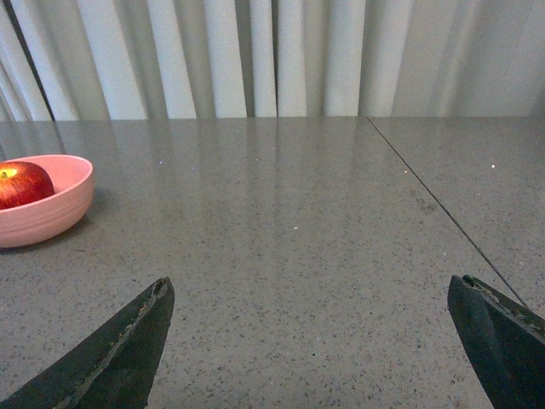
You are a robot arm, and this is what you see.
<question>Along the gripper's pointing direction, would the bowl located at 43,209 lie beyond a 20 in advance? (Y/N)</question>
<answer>N.</answer>
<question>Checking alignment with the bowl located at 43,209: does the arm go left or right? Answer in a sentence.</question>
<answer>The answer is left.</answer>
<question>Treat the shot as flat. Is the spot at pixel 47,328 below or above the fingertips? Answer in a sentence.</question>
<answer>The spot at pixel 47,328 appears below the fingertips in the shot.</answer>
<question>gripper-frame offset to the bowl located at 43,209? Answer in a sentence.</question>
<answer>You'd move 8.3 in to the left, 3.1 in down and 7.1 in forward.</answer>
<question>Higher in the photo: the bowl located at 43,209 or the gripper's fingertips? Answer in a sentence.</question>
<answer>In the photo, the bowl located at 43,209 appears higher than the gripper's fingertips.</answer>
